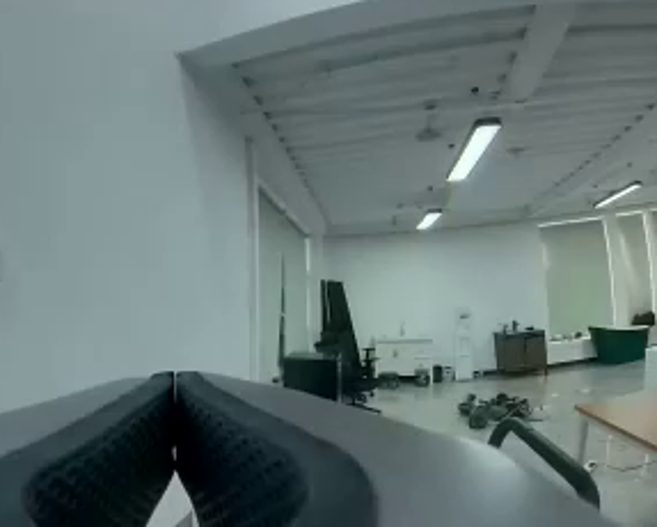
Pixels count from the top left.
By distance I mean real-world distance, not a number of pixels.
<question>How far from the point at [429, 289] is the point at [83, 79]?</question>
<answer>6.12 m</answer>
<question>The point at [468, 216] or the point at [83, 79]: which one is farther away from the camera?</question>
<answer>the point at [468, 216]</answer>
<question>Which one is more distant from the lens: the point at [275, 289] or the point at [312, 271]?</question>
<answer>the point at [312, 271]</answer>
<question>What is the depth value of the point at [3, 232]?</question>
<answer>0.54 m</answer>
